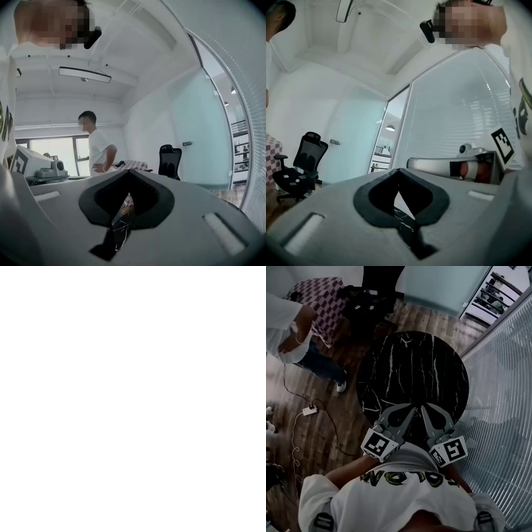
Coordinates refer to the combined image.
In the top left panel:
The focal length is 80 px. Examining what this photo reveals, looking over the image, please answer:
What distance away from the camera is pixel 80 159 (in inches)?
99.50

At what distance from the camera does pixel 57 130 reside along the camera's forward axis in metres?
2.036

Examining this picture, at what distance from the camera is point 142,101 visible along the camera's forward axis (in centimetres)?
241.3

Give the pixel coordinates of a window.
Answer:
(58, 150)

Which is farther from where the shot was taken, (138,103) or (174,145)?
(138,103)

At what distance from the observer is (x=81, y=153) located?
261.0cm

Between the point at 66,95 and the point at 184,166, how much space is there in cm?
422.3

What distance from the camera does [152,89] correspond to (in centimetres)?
204.6

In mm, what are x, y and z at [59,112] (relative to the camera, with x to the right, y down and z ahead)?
(-2481, -687, 1993)

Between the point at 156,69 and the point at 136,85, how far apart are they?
88.5 centimetres

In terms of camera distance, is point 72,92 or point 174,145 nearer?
point 174,145

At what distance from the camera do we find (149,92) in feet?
7.008

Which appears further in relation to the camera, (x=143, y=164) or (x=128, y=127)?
(x=128, y=127)

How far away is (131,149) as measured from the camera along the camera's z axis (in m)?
3.005

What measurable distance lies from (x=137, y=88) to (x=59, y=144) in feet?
11.348

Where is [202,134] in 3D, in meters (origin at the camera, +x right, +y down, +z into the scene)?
(1.309, 0.040, 1.203)

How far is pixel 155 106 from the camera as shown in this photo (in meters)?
2.034

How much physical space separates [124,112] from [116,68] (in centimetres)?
174.2
